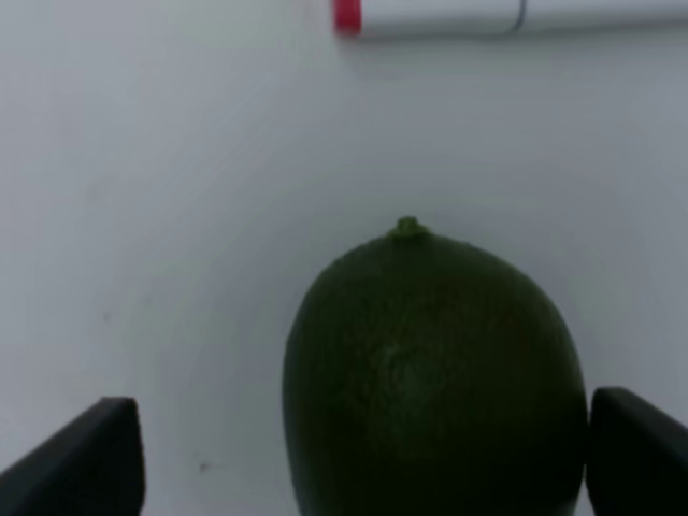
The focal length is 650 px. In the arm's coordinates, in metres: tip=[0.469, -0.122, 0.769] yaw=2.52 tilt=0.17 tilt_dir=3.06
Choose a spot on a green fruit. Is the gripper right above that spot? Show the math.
Green fruit: at (433, 397)
Where the gripper would land: (369, 429)
Gap right in the picture: about 0.006 m
Gap up in the picture: about 0.018 m
Picture right, in the arm's axes = (cos(yaw), sin(yaw)) = (cos(2.52), sin(2.52)) = (-0.813, 0.582)
Picture up, in the arm's axes = (-sin(yaw), cos(yaw)) = (-0.582, -0.813)
Move = gap right * picture right + gap up * picture up = 0.006 * (-0.813, 0.582) + 0.018 * (-0.582, -0.813) = (-0.015, -0.011) m
New position = tip + move = (0.469, -0.122) + (-0.015, -0.011) = (0.454, -0.133) m
Length of the move = sqrt((-0.015)^2 + (-0.011)^2) = 0.019 m
Lined up (within 0.02 m)? 0.019 < 0.02, so yes
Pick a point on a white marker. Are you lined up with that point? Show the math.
White marker: at (363, 18)
Where the gripper would land: (369, 429)
Gap right in the picture: about 0.006 m
Gap up in the picture: about 0.073 m
Picture right, in the arm's axes = (cos(yaw), sin(yaw)) = (cos(2.52), sin(2.52)) = (-0.813, 0.582)
Picture up, in the arm's axes = (-sin(yaw), cos(yaw)) = (-0.582, -0.813)
Move = gap right * picture right + gap up * picture up = 0.006 * (-0.813, 0.582) + 0.073 * (-0.582, -0.813) = (-0.047, -0.056) m
New position = tip + move = (0.469, -0.122) + (-0.047, -0.056) = (0.422, -0.178) m
Length of the move = sqrt((-0.047)^2 + (-0.056)^2) = 0.073 m
Lined up (within 0.02 m)? 0.073 >= 0.02, so no
